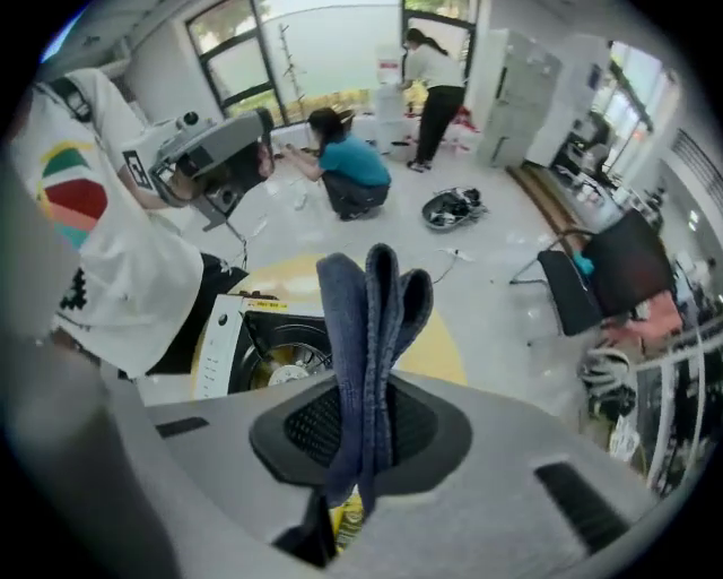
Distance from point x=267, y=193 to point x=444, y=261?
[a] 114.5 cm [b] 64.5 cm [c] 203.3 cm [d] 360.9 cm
[c]
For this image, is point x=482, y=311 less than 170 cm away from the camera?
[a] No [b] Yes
[b]
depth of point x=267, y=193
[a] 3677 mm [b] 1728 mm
[b]
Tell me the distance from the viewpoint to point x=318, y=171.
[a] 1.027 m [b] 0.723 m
[a]
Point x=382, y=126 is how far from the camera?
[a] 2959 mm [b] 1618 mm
[b]
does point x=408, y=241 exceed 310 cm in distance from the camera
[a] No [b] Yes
[a]
